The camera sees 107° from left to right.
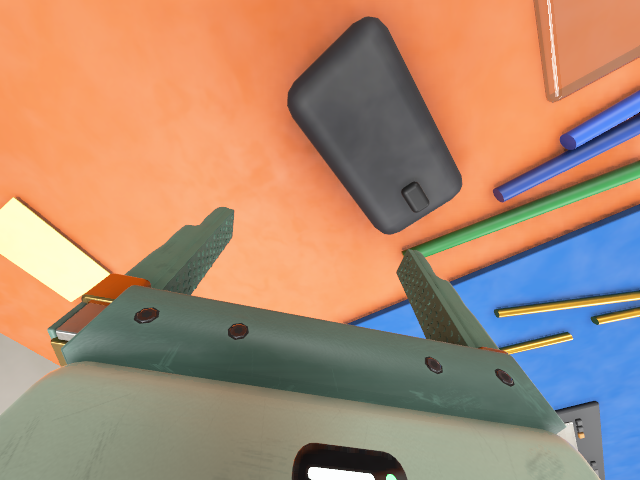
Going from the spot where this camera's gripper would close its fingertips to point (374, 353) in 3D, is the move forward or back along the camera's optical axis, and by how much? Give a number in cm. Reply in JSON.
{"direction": "back", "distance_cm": 9.3}

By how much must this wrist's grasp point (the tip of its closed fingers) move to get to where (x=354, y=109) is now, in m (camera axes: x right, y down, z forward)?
(0.028, -0.110, 0.043)

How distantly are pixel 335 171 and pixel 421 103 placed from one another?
91 mm

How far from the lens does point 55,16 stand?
199 mm

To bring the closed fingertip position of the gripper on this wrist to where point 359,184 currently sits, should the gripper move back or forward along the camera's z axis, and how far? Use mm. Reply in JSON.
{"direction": "forward", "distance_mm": 74}

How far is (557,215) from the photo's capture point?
282mm

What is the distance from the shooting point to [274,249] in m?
0.307

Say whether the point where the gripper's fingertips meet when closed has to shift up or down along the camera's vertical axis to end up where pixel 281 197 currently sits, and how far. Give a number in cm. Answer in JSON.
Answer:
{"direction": "up", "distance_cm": 5.1}

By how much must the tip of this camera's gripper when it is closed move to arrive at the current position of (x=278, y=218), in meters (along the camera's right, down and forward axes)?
(-0.051, -0.028, 0.134)

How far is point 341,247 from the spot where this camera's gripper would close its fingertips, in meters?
0.155

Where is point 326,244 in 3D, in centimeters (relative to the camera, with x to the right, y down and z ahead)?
(0.8, 0.6, 30.3)

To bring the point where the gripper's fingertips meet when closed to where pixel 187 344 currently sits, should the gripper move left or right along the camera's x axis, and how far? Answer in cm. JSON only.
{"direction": "left", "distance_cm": 2.9}

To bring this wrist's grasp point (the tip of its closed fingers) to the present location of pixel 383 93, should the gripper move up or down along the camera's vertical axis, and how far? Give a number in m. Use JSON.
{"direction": "up", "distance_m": 0.120}

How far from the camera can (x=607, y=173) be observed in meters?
0.250

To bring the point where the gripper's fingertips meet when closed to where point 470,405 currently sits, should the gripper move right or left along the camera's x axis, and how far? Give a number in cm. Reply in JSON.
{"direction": "right", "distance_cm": 3.4}

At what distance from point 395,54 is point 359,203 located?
12.3 centimetres

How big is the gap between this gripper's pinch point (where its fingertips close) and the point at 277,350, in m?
0.102

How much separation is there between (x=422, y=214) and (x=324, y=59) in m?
0.164

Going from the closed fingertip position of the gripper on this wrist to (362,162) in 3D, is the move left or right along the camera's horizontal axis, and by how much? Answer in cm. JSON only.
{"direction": "right", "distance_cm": 3.8}

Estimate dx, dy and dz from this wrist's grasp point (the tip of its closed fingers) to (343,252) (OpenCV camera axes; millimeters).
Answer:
(30, 14, 156)
